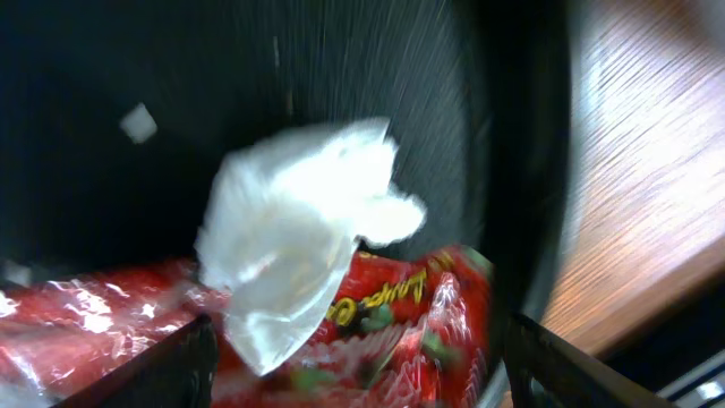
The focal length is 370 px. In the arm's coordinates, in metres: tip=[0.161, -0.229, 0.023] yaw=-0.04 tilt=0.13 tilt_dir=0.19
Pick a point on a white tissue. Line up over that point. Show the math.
White tissue: at (296, 249)
Spot straight below the gripper: (357, 319)
Offset right in the image: about -0.015 m
Offset up in the image: about 0.022 m
Image right, in the arm's axes = (cos(yaw), sin(yaw)) = (cos(-0.04), sin(-0.04)) = (0.999, -0.040)
Image up, in the arm's axes = (-sin(yaw), cos(yaw)) = (0.040, 0.999)
Move = offset right * image right + offset up * image up = -0.015 * (0.999, -0.040) + 0.022 * (0.040, 0.999) = (-0.014, 0.023) m
Target = tip + move = (0.161, -0.229) + (-0.014, 0.023) = (0.147, -0.206) m
Distance to move = sqrt((-0.014)^2 + 0.023^2) = 0.027 m
Lined up to begin with (within 0.02 m)? 0.027 >= 0.02, so no
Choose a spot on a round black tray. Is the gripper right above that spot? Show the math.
Round black tray: at (170, 68)
Spot straight below the gripper: (357, 319)
Offset right in the image: about -0.045 m
Offset up in the image: about 0.063 m
Image right, in the arm's axes = (cos(yaw), sin(yaw)) = (cos(-0.04), sin(-0.04)) = (0.999, -0.040)
Image up, in the arm's axes = (-sin(yaw), cos(yaw)) = (0.040, 0.999)
Move = offset right * image right + offset up * image up = -0.045 * (0.999, -0.040) + 0.063 * (0.040, 0.999) = (-0.042, 0.065) m
Target = tip + move = (0.161, -0.229) + (-0.042, 0.065) = (0.119, -0.164) m
Distance to move = sqrt((-0.042)^2 + 0.065^2) = 0.077 m
Lined up (within 0.02 m)? 0.077 >= 0.02, so no
